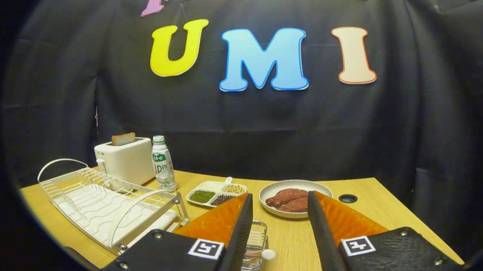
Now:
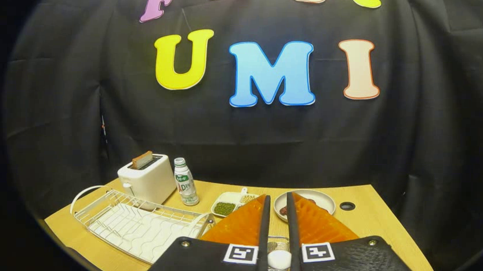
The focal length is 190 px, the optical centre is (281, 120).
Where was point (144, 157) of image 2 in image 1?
[125, 137]
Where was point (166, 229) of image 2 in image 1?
[132, 211]
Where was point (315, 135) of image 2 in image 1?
[309, 122]
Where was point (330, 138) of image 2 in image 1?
[326, 125]
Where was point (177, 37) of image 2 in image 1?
[174, 28]
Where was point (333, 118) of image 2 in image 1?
[328, 105]
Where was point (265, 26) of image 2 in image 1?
[258, 16]
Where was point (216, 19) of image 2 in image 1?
[212, 11]
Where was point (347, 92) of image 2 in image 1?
[342, 77]
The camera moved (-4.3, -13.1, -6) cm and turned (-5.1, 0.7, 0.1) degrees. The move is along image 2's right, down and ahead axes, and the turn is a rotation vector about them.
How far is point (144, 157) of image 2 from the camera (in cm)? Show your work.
Same point in image 1: (125, 137)
Lens distortion: too large to triangulate
Estimated depth ≈ 54.4 cm
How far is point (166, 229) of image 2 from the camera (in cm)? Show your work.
Same point in image 1: (132, 211)
Lens distortion: too large to triangulate
Estimated depth ≈ 38.7 cm
